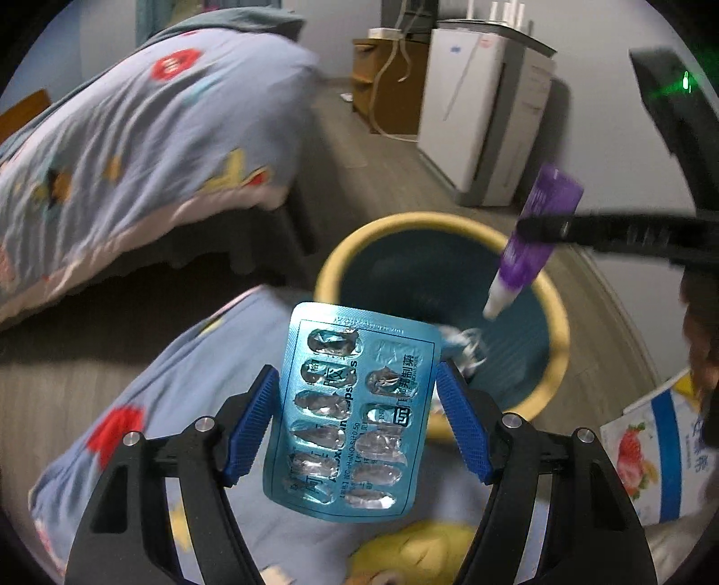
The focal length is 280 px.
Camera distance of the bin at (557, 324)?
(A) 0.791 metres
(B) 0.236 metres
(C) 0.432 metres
B
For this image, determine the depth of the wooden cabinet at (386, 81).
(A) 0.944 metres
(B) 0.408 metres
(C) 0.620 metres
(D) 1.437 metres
A
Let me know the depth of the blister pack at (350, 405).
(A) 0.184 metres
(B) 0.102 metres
B
